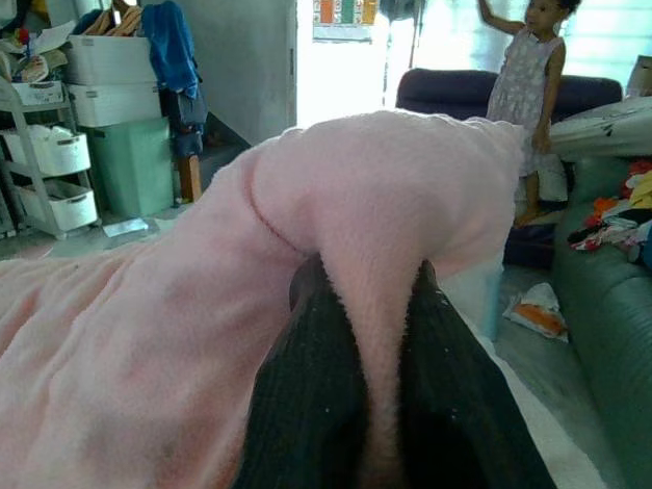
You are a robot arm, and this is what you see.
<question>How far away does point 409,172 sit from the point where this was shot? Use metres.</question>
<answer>Approx. 0.08 metres.</answer>
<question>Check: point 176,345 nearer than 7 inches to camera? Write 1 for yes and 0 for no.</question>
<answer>1</answer>
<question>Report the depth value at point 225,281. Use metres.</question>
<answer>Approx. 0.10 metres.</answer>
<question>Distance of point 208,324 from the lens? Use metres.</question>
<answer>Approx. 0.10 metres.</answer>
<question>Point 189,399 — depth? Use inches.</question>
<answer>Approx. 3 inches.</answer>
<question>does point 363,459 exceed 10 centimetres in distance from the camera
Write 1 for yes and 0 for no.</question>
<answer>0</answer>
